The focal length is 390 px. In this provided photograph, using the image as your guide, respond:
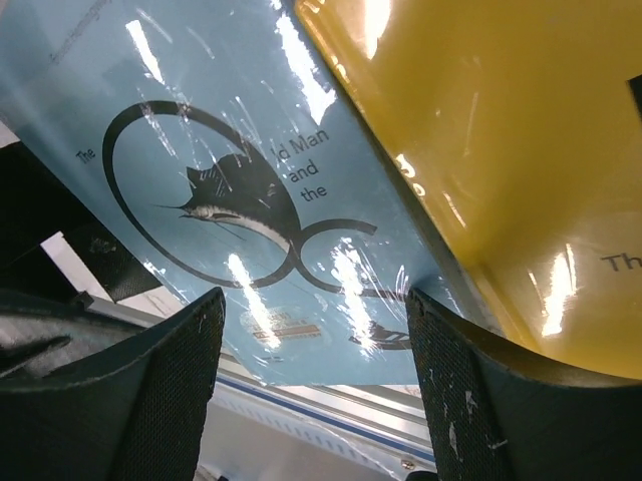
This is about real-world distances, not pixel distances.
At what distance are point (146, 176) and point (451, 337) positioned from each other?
0.138 m

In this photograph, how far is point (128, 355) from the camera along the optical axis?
0.281 feet

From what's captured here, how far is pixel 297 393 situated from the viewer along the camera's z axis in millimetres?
296

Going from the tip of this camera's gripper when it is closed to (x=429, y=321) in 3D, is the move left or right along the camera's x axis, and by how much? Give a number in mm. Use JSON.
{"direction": "right", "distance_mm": 35}

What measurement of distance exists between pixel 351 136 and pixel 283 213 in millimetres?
46

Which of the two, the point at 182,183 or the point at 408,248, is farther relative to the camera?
the point at 182,183

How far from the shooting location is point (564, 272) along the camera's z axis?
0.359 ft

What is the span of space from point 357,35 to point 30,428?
0.318 ft

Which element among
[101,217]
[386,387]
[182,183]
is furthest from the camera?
[386,387]

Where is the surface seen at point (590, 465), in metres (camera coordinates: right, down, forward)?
(0.037, 0.031, 0.054)

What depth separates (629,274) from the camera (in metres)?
0.101

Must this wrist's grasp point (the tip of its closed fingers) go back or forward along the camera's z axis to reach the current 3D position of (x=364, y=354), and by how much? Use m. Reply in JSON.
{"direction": "forward", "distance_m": 0.038}

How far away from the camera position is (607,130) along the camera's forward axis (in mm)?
82

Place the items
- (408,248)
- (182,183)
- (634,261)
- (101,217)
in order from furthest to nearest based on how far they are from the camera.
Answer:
(101,217) > (182,183) > (408,248) > (634,261)

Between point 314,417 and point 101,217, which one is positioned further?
point 314,417

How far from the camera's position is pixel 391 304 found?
157 millimetres

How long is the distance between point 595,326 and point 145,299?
0.294 metres

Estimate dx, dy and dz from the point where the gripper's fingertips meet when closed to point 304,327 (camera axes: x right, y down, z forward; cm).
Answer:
(-0.5, 2.1, 4.4)

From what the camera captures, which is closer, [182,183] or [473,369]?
[473,369]

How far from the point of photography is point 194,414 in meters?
0.110

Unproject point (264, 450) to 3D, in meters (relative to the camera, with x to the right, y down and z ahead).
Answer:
(-0.064, 0.243, 0.452)

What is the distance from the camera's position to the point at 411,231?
0.131 metres

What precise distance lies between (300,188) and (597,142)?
3.38 inches

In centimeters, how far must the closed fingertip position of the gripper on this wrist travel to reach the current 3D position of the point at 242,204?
4.6

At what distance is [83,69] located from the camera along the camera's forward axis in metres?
0.142

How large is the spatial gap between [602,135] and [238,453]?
569 mm

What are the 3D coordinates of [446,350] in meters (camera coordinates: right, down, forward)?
(0.033, 0.028, 0.101)
